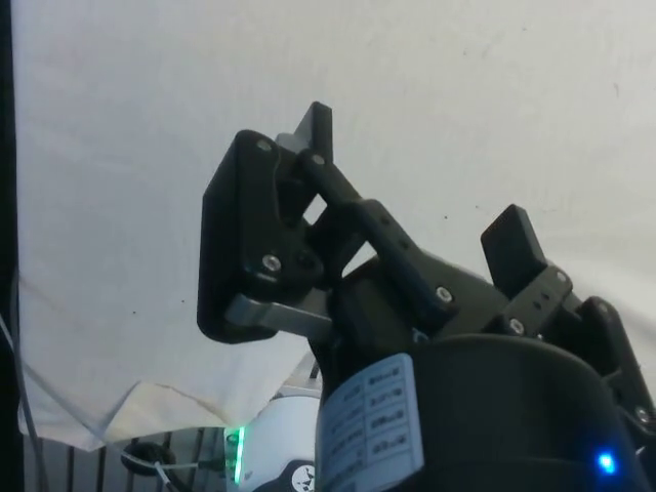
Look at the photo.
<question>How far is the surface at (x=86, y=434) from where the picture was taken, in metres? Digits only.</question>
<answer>0.803</answer>
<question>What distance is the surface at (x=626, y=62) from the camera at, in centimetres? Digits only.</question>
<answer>56.2</answer>
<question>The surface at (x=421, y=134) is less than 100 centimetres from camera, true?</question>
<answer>yes</answer>
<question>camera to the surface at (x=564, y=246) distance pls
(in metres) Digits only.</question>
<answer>0.667</answer>
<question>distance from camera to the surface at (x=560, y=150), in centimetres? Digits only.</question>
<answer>60.7</answer>
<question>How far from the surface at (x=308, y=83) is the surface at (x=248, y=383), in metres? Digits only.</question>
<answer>0.375</answer>
